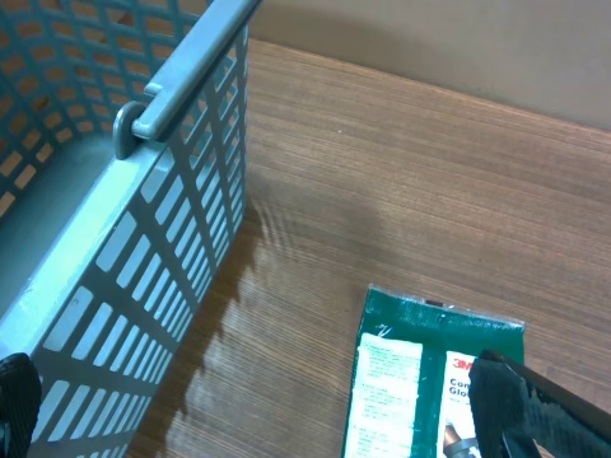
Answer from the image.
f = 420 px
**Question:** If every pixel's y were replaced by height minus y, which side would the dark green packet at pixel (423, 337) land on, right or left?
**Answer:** right

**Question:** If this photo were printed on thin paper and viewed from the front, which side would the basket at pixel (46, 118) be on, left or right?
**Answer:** left

